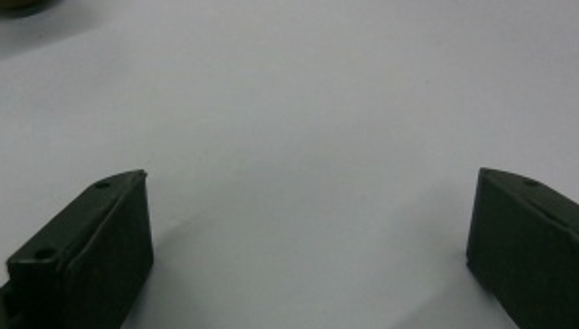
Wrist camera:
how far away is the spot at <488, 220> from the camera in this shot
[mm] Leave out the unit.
84

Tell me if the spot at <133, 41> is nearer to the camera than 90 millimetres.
Nope

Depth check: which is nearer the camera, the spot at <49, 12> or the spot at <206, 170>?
spot at <206, 170>

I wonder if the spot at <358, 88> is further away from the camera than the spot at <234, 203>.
Yep

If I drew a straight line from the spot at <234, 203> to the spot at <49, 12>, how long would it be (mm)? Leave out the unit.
117

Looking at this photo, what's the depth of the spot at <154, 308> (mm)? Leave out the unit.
95

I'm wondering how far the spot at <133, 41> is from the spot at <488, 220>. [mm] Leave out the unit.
131

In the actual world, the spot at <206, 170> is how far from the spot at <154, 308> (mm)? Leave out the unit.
40

